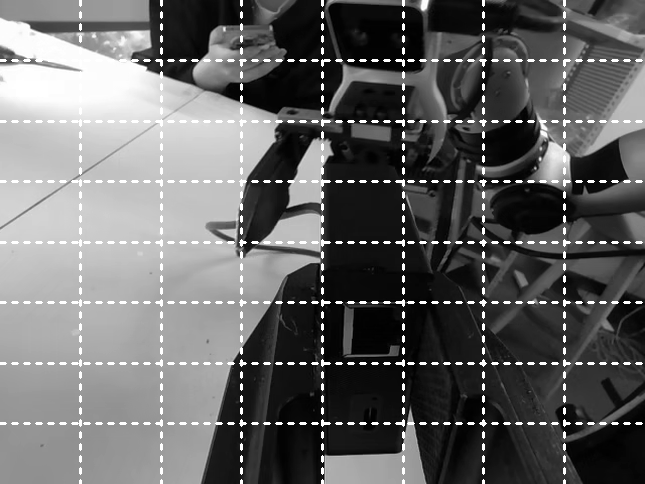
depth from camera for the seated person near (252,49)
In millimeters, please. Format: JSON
{"value_mm": 612}
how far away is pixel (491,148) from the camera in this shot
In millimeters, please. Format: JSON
{"value_mm": 299}
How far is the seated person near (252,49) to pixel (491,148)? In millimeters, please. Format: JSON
{"value_mm": 455}
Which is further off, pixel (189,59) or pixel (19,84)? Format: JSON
{"value": "pixel (189,59)"}
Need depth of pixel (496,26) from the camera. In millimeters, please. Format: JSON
{"value_mm": 169}
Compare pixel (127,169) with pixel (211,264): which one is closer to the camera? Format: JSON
{"value": "pixel (211,264)"}
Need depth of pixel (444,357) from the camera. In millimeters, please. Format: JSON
{"value_mm": 65}
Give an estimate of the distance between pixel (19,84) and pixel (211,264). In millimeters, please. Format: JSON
{"value_mm": 380}
